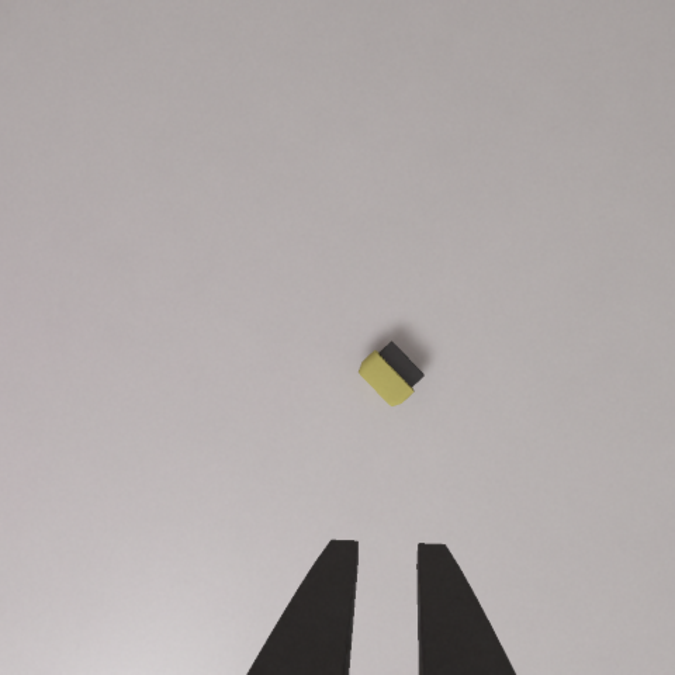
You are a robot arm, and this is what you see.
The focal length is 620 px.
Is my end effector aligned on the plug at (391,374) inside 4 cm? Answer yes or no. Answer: No.
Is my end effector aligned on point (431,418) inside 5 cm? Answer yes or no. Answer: No.
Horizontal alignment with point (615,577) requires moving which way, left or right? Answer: Right.
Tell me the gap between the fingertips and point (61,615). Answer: 36.9 cm.
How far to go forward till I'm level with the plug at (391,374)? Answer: 22.4 cm.
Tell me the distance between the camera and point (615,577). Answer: 41.7 cm.
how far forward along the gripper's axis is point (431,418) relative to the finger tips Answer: 22.6 cm.
